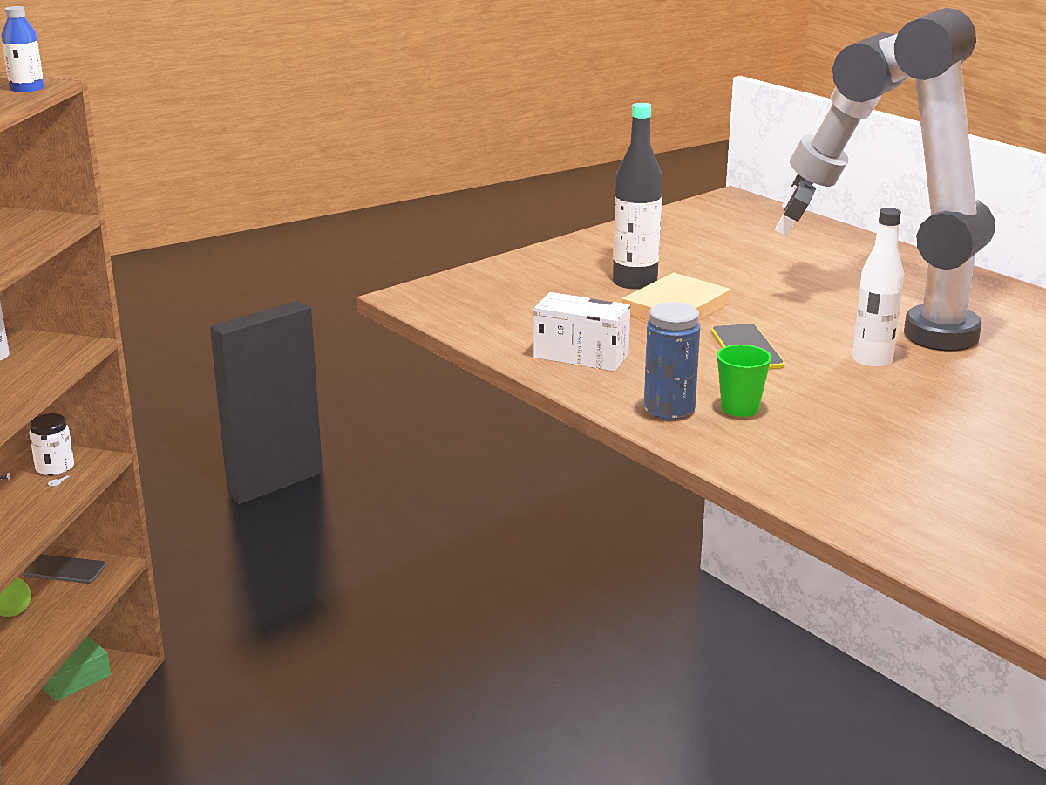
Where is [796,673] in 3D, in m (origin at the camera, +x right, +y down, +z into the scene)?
(0.562, 0.578, 2.950)

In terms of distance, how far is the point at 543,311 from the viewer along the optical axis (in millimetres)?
2110

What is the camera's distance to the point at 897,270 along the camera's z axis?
6.776 ft

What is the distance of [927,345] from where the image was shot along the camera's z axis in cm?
217.7

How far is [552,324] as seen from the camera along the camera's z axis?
83.19 inches

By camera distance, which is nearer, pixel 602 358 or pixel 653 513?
pixel 602 358

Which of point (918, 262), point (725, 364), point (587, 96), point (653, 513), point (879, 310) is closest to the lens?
point (725, 364)

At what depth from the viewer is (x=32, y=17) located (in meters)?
4.629

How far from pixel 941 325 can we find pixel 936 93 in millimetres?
350

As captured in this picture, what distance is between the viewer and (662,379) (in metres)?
1.940

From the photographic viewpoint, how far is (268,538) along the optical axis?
134.24 inches

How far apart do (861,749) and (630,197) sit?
3.871 ft

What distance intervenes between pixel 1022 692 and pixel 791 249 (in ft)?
3.091

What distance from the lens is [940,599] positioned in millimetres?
1587

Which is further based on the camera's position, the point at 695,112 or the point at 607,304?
the point at 695,112

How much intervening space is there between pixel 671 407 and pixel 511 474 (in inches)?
69.06

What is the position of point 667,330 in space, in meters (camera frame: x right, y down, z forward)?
(0.192, -0.083, 1.912)

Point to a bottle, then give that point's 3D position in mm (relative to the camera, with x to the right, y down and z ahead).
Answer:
(879, 296), at (516, -139, 2075)
